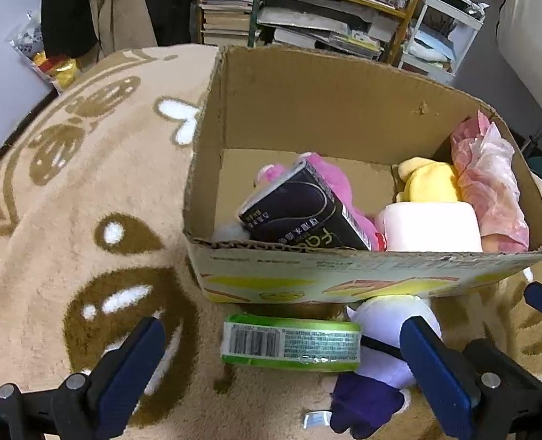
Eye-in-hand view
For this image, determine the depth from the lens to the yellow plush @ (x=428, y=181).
About 223 mm
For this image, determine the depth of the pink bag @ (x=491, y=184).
About 171 mm
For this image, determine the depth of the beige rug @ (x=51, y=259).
About 191 mm
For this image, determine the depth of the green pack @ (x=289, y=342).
About 143 mm
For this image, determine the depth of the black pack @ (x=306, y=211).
About 146 mm
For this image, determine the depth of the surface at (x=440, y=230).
About 169 mm
